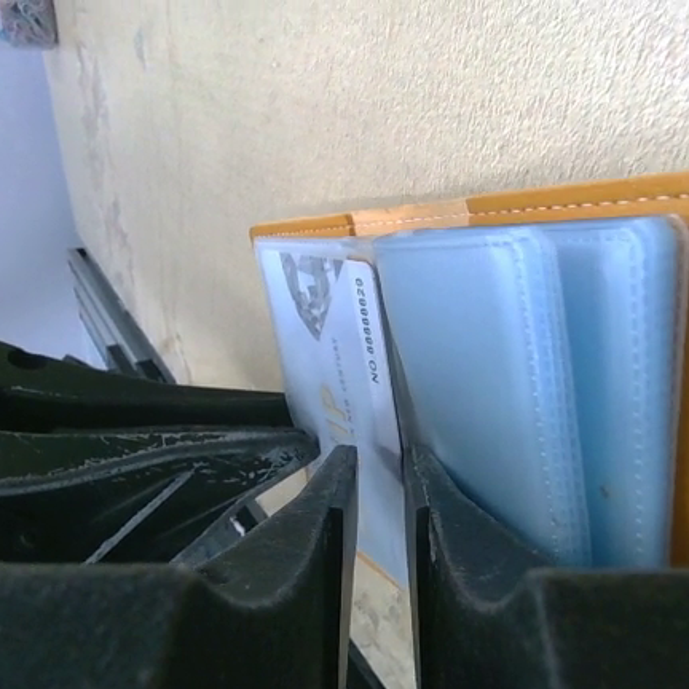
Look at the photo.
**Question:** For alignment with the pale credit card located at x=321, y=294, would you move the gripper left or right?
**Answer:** My answer: left.

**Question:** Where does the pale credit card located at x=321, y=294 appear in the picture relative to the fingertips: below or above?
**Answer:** The pale credit card located at x=321, y=294 appears above the fingertips in the picture.

